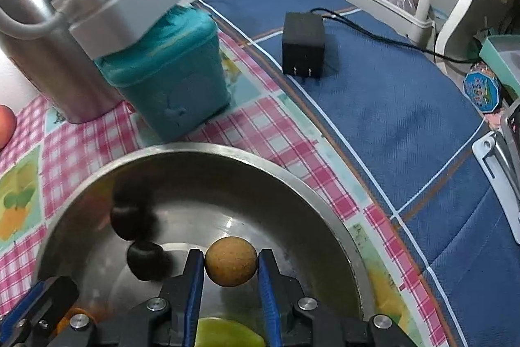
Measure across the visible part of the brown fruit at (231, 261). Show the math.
True size: about 2.4 cm
Endpoints: (231, 236), (231, 287)
Size in the image = 287 - 236 = 51 px
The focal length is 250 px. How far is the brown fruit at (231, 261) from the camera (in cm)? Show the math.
Depth = focal length * true size / size in the image = 250 * 2.4 / 51 = 11.8 cm
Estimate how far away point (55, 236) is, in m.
0.159
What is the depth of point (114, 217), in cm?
16.5
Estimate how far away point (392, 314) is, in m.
0.125
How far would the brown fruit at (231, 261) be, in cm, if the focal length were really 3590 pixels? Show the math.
Depth = focal length * true size / size in the image = 3590 * 2.4 / 51 = 168.9 cm
